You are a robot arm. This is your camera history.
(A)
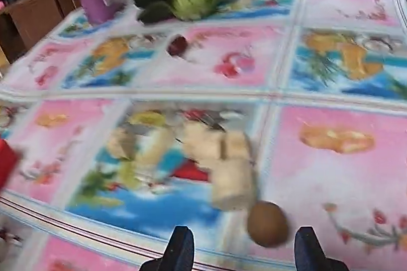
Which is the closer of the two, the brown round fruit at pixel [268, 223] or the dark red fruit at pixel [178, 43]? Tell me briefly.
The nearer one is the brown round fruit.
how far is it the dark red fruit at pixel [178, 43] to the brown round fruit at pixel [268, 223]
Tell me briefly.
Approximately 0.243 metres.
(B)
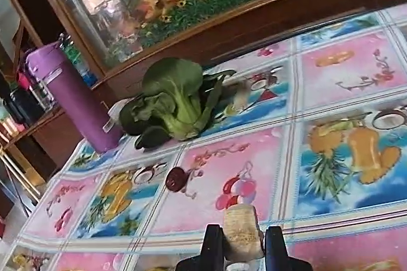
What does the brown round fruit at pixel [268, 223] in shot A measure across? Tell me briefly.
My estimate is 0.023 metres.
